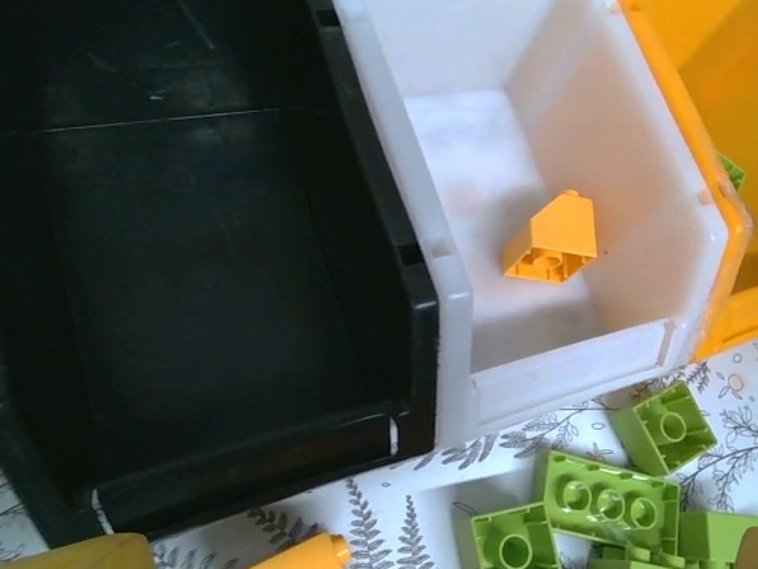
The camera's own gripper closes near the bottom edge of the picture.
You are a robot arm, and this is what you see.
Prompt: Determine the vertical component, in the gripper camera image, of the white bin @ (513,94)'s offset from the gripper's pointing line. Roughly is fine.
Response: up: 0.05 meters

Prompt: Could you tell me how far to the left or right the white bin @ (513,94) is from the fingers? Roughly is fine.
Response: right: 0.04 meters

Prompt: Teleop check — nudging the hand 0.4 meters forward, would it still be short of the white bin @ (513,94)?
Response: no

